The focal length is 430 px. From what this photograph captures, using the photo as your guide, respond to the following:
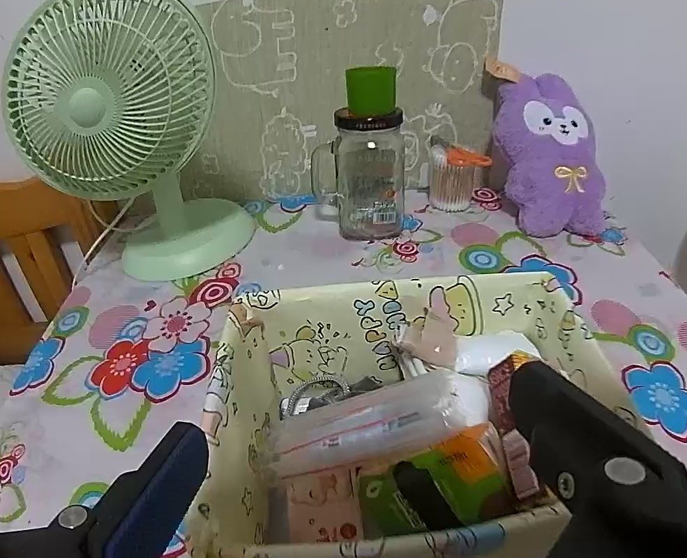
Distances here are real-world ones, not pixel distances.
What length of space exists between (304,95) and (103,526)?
0.539 meters

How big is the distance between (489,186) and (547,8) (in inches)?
10.89

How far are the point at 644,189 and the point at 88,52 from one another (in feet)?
2.580

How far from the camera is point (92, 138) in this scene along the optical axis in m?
0.309

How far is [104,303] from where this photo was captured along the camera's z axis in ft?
1.386

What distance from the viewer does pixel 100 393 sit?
1.040 ft

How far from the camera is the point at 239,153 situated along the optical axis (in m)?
0.563

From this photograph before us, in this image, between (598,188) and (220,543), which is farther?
(598,188)

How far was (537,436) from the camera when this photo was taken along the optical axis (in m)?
0.074

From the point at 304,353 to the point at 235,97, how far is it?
403 mm

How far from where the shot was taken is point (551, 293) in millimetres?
236

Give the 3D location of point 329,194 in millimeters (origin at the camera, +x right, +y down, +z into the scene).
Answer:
(-20, -117, 585)

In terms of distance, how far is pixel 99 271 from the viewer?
0.479 m

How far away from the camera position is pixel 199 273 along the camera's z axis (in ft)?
1.478

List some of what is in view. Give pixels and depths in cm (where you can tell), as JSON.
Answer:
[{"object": "clear zip bag", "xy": [373, 431]}, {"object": "fabric basket", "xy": [380, 556], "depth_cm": 12.0}]

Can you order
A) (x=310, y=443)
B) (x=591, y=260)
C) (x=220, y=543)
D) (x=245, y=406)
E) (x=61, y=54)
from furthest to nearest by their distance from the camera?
(x=591, y=260) → (x=61, y=54) → (x=245, y=406) → (x=310, y=443) → (x=220, y=543)

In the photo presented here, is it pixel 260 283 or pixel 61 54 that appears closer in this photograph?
pixel 61 54

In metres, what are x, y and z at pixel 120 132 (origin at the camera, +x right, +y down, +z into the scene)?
(-0.192, -0.126, 0.317)
